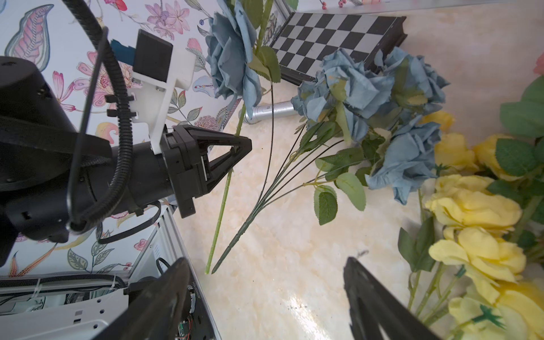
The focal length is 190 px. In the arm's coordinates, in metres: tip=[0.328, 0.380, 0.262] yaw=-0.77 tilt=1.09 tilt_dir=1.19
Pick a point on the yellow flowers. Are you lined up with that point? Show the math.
Yellow flowers: pixel (476, 206)
Going straight down, the gripper lands at: (368, 273)
Offset right in the image: about 0.117 m
Offset up in the image: about 0.050 m
Image right, in the arm's axes = (cos(yaw), sin(yaw)) = (cos(-0.77), sin(-0.77)) = (0.718, -0.696)
Image up, in the arm's axes = (-sin(yaw), cos(yaw)) = (0.696, 0.718)
Move = offset right * image right + offset up * image up = 0.117 * (0.718, -0.696) + 0.050 * (0.696, 0.718) = (0.119, -0.046) m
New position = tip + move = (0.328, 0.380) + (0.119, -0.046) = (0.447, 0.334) m
Distance to move = sqrt(0.119^2 + (-0.046)^2) = 0.128 m
Lined up (within 0.02 m)? 0.128 >= 0.02, so no
